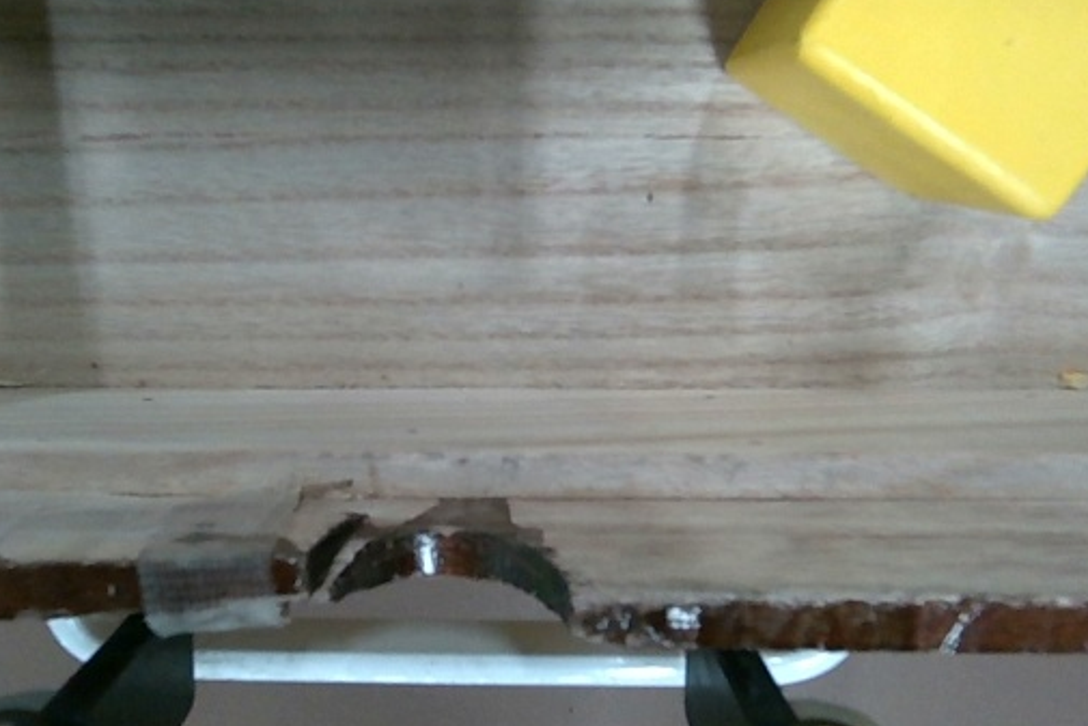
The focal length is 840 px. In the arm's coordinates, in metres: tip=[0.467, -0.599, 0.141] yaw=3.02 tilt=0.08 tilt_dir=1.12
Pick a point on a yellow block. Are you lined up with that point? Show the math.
Yellow block: at (964, 26)
Going straight down, the gripper lands at: (450, 561)
Error right in the image ≈ 0.088 m
Error up in the image ≈ 0.113 m
Image right, in the arm's axes = (cos(yaw), sin(yaw)) = (cos(3.02), sin(3.02)) = (-0.993, 0.121)
Image up, in the arm's axes = (-sin(yaw), cos(yaw)) = (-0.121, -0.993)
Move = error right × image right + error up × image up = 0.088 × (-0.993, 0.121) + 0.113 × (-0.121, -0.993) = (-0.101, -0.102) m
Target = tip + move = (0.467, -0.599) + (-0.101, -0.102) = (0.366, -0.701) m
Distance to move = √((-0.101)² + (-0.102)²) = 0.144 m
Lined up (within 0.02 m)? 0.144 ≥ 0.02, so no
